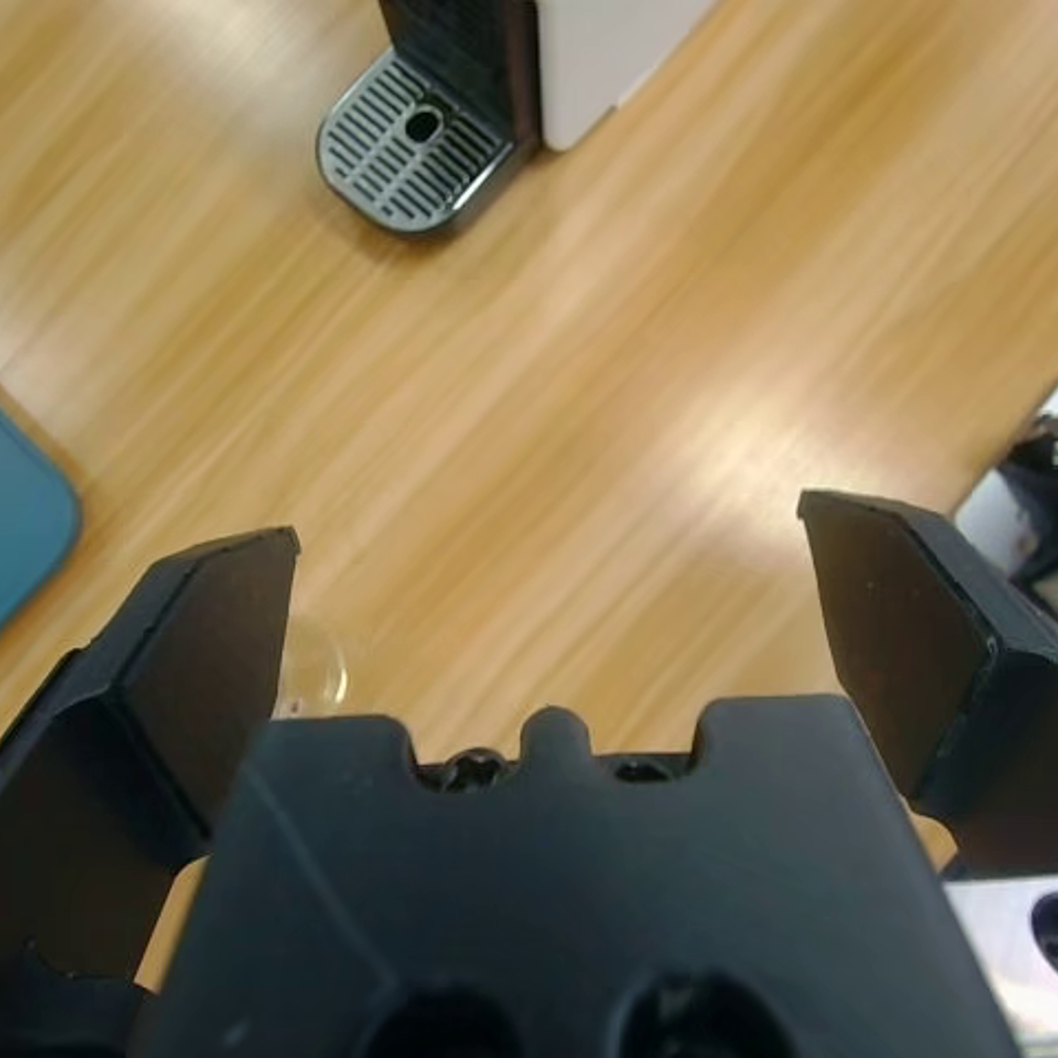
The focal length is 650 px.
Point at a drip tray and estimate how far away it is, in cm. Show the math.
Location: (408, 155)
Opposite edges: (340, 103), (473, 204)
Apparent size = √((473 - 340)² + (204 - 103)²) = 167 px
Real size ≈ 8.4 cm
Distance from the camera = focal length · real size / apparent size = 650 · 8.4 / 167 = 32.7 cm
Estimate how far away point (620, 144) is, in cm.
34.5
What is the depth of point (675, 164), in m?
0.34
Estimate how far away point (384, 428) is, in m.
0.34
